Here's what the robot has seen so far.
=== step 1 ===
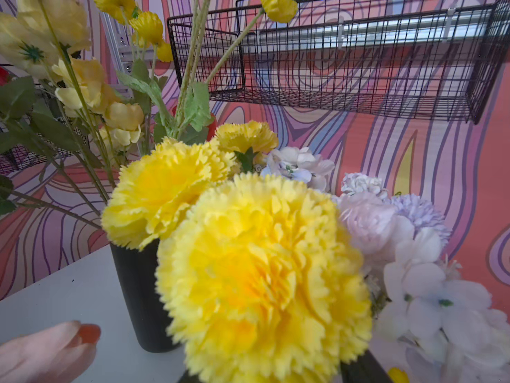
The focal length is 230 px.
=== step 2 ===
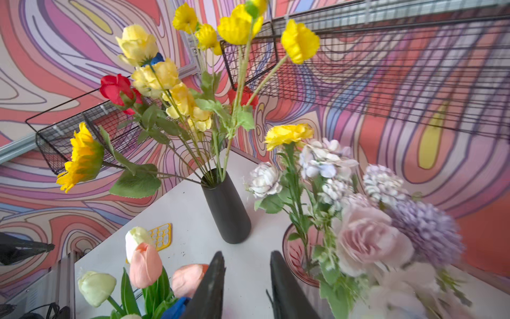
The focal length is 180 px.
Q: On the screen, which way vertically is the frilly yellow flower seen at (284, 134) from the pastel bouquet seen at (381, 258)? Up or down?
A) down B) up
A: B)
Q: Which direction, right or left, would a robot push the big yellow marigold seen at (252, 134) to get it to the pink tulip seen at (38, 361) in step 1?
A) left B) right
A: A)
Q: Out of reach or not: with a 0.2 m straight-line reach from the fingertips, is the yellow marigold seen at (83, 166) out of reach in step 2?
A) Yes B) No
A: A)
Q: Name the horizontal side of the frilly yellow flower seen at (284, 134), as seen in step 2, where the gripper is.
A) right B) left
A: B)
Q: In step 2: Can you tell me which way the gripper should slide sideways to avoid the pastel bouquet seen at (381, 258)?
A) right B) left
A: B)
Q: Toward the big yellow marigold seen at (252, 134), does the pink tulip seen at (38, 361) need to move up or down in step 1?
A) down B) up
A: B)
